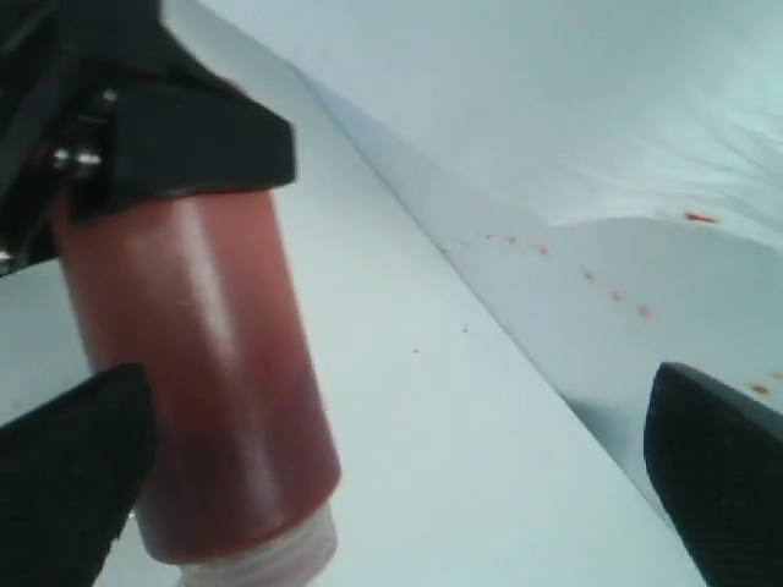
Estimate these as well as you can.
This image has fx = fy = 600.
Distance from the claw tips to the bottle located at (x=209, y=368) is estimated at 41 mm.
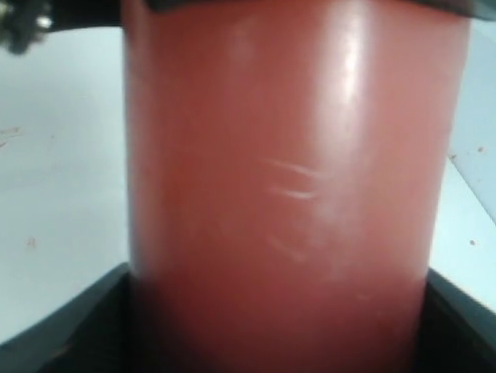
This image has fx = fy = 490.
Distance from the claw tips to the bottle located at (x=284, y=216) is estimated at 51 mm.
